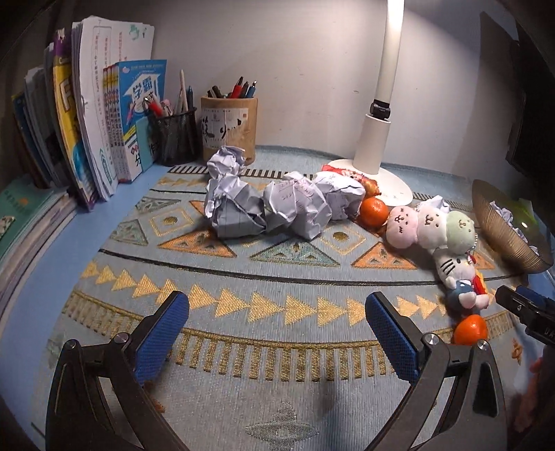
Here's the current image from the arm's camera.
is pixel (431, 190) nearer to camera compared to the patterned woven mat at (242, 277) nope
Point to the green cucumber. not in the image
